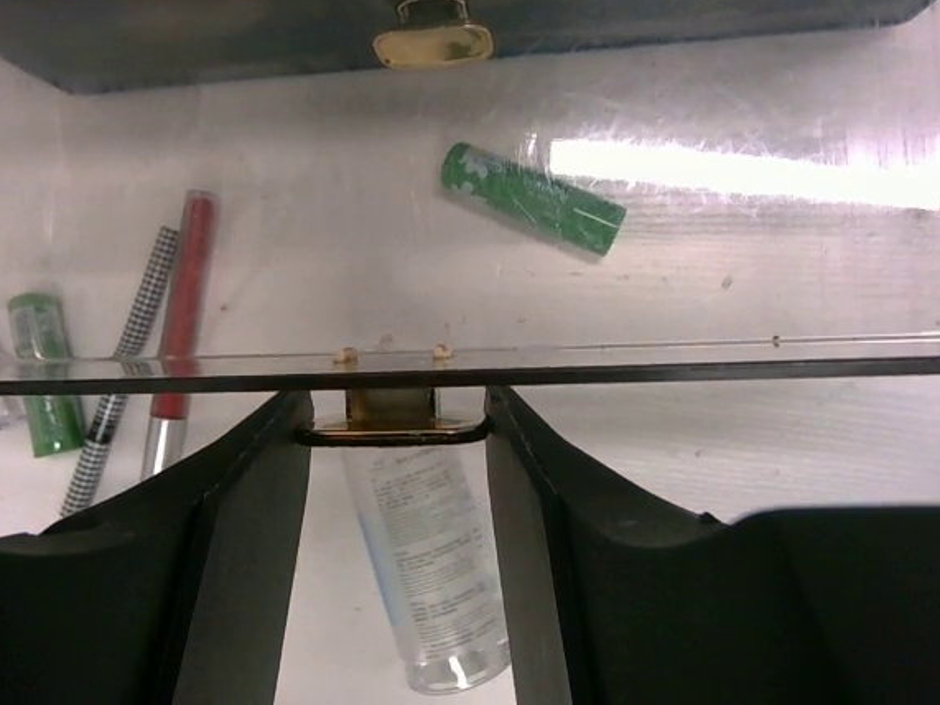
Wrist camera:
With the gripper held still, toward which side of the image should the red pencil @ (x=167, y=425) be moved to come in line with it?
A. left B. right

B. right

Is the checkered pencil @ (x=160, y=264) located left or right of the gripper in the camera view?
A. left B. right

A. left

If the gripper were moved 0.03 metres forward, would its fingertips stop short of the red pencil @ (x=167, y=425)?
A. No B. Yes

B. Yes

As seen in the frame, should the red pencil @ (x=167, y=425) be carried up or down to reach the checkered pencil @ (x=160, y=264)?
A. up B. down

A. up

